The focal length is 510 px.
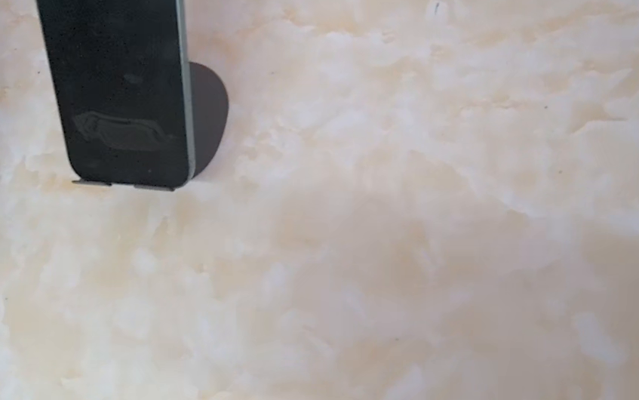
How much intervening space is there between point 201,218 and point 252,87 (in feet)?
0.275

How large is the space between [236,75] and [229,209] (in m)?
0.084

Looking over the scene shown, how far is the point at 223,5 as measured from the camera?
0.346 meters

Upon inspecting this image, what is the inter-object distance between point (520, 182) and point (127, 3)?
20.8 cm

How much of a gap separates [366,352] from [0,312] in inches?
8.39

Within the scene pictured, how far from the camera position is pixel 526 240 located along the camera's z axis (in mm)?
273

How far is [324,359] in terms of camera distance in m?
0.253

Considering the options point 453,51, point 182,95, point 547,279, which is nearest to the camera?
point 182,95

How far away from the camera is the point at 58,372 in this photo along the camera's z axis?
0.254 meters

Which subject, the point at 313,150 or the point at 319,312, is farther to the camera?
the point at 313,150

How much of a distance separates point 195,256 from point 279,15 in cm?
15.5

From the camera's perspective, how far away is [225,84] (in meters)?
0.322

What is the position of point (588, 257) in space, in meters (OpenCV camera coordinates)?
(0.125, 0.028, 0.268)

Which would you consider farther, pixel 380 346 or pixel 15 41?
pixel 15 41

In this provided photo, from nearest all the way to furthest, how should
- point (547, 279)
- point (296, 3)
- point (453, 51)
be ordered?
1. point (547, 279)
2. point (453, 51)
3. point (296, 3)

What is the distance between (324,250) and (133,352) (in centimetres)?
11.7

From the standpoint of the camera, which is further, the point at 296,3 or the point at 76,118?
the point at 296,3

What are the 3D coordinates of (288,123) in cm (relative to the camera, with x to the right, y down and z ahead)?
(-2.1, -4.0, 30.8)

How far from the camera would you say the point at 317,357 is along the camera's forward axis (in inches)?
9.96

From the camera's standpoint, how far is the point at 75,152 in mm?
260

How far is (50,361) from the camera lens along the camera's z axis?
0.256 m

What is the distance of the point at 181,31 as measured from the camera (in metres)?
0.234

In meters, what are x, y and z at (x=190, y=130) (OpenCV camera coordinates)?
(-0.065, -0.032, 0.252)
